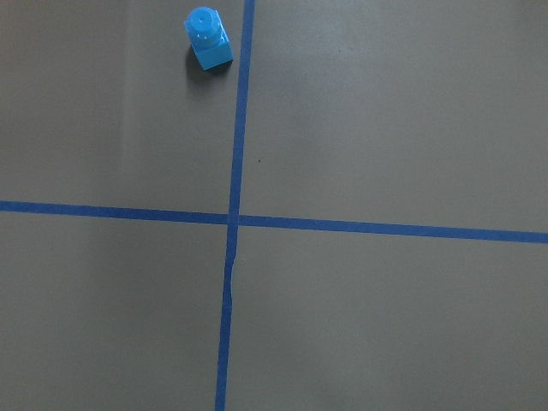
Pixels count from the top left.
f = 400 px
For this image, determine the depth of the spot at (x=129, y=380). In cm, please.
about 36.9cm

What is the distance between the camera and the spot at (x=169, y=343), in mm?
about 371mm

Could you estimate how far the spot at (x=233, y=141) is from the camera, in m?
about 0.375m

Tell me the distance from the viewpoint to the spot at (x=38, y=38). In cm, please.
about 37.6cm

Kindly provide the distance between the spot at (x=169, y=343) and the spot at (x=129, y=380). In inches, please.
about 2.0in

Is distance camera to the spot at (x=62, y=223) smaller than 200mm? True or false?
false

